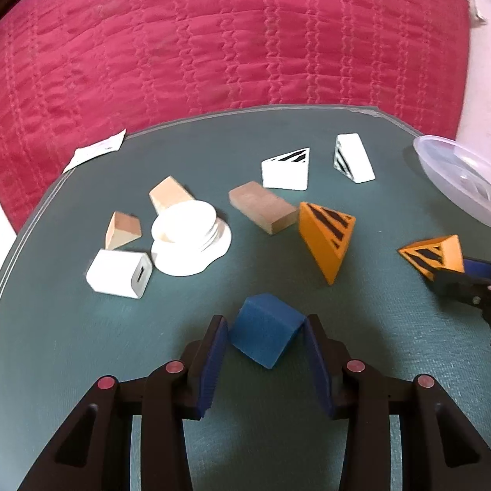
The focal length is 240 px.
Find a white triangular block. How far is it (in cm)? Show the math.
Location: (281, 171)
Endpoints: (261, 166), (308, 169)
Apparent size = sqrt((308 - 261)**2 + (169 - 166)**2) = 47 px
Real size ~ 4.4 cm
Depth = focal length * real size / apparent size = 240 * 4.4 / 47 = 22.5 cm
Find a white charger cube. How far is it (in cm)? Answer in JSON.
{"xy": [117, 272], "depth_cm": 14.1}
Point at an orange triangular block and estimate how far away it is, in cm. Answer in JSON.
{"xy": [426, 256], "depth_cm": 14.8}
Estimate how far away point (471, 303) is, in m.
0.11
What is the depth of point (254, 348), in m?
0.12
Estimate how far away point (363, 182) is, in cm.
24.3
